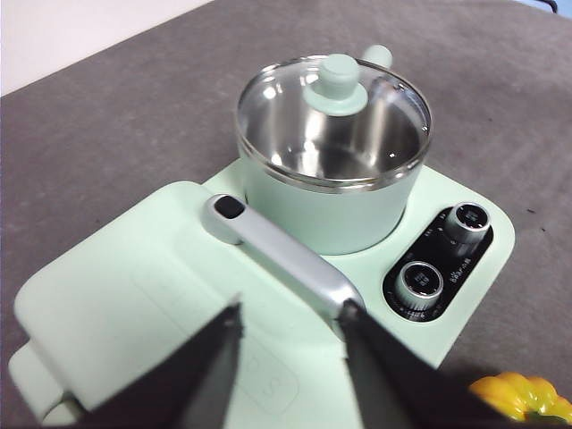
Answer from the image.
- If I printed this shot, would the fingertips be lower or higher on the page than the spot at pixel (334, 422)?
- Higher.
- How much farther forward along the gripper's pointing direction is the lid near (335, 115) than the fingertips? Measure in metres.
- 0.210 m.
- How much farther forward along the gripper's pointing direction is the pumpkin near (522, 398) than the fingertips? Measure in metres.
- 0.119 m.
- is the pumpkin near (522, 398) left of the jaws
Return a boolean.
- False
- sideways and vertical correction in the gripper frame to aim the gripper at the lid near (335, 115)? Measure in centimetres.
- 3.1 cm right; 3.4 cm up.
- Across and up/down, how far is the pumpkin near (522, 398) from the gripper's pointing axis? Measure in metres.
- 0.161 m right; 0.151 m down.
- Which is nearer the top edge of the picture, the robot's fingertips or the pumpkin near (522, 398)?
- The robot's fingertips.
